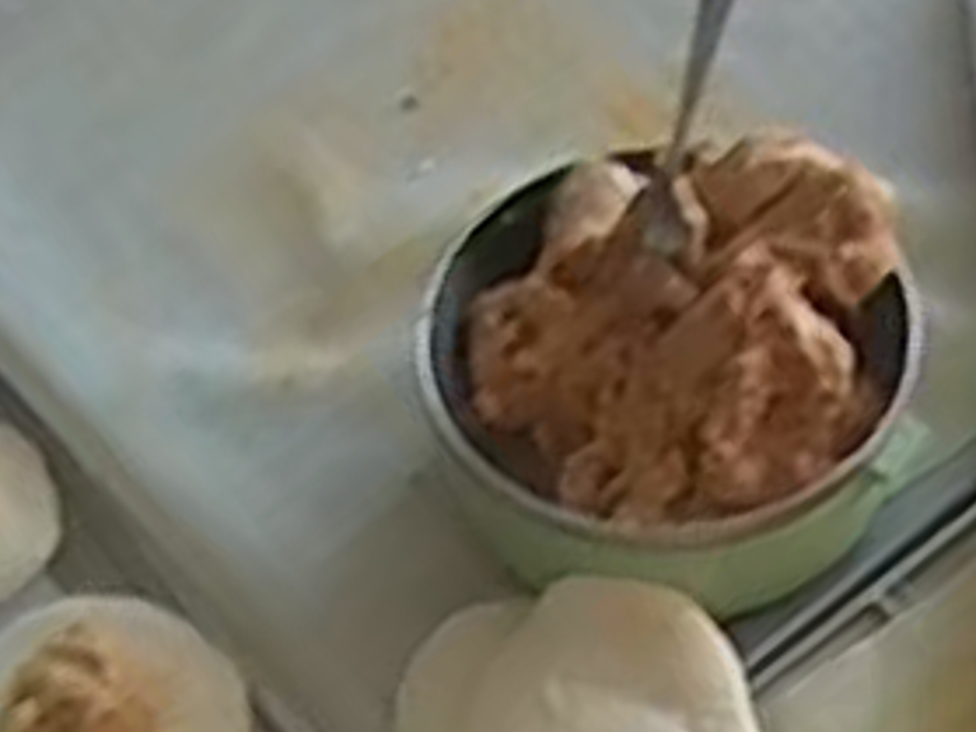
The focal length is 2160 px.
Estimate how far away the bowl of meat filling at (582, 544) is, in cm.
64.3
